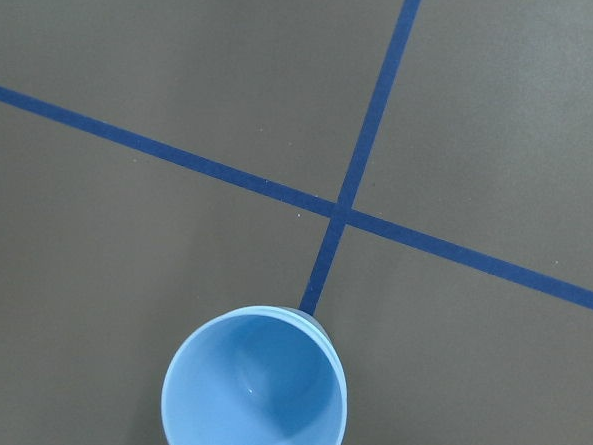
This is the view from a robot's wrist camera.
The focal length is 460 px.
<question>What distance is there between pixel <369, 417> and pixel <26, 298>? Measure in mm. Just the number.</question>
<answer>237</answer>
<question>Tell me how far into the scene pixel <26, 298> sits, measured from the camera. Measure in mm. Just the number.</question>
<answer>310</answer>
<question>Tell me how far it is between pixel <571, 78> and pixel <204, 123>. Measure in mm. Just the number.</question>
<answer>229</answer>
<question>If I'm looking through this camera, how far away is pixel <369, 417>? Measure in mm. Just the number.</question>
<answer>279</answer>
